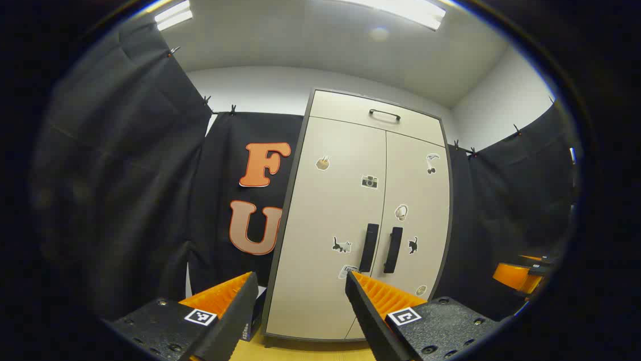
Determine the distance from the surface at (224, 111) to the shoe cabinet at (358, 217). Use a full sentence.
The vector from the surface at (224, 111) to the shoe cabinet at (358, 217) has a length of 127.1 cm.

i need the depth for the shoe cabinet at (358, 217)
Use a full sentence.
The image puts the shoe cabinet at (358, 217) at a depth of 47.9 cm.

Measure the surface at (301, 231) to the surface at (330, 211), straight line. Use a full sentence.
The distance separating the surface at (301, 231) and the surface at (330, 211) is roughly 9.9 cm.

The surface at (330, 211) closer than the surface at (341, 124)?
yes

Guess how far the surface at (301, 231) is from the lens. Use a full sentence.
The surface at (301, 231) is at a depth of 45.6 cm.

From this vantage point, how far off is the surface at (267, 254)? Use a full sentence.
The estimated depth of the surface at (267, 254) from the camera is 91.0 cm.

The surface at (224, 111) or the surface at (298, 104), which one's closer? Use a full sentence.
Measured from the camera, the closer of the surface at (298, 104) and the surface at (224, 111) is the surface at (224, 111).

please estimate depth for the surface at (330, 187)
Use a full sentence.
In camera coordinates, the surface at (330, 187) has a depth of 49.8 cm.

